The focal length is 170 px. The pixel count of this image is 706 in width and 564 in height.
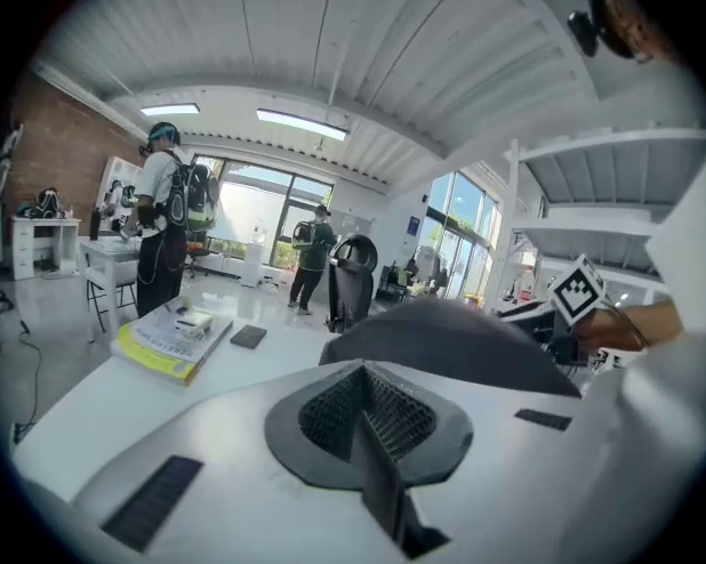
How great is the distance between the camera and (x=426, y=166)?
2.267 metres

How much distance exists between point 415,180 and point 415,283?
8.690ft

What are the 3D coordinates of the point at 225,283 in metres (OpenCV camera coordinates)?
(-2.443, 0.041, 2.888)

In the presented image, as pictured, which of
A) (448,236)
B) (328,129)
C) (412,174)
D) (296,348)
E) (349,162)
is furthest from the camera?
(448,236)

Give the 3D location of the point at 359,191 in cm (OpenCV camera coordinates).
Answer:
(13.2, -201.9, 354.2)

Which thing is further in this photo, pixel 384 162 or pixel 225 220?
pixel 225 220

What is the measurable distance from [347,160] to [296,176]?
4.084 feet

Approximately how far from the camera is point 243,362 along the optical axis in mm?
314

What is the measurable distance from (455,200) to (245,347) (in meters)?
5.766

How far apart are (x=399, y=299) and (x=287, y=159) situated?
3.961 m

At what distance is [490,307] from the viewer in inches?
28.35

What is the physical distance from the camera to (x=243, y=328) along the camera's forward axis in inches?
16.94

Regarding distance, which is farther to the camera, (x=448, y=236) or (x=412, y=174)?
(x=448, y=236)

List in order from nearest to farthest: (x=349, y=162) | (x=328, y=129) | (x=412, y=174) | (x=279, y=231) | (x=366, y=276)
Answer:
(x=366, y=276) → (x=328, y=129) → (x=412, y=174) → (x=349, y=162) → (x=279, y=231)

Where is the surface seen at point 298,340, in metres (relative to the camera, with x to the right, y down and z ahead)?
(-0.156, 0.169, 0.470)

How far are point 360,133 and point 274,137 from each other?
173.3 centimetres

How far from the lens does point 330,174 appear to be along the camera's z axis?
334.3 centimetres

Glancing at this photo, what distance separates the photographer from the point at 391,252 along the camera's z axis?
13.064 ft

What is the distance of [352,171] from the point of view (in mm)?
3358

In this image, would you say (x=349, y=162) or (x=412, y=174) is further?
(x=349, y=162)

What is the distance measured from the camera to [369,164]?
2988 mm

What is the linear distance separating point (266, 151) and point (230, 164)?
1.012 m

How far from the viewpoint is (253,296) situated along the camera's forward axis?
9.073ft
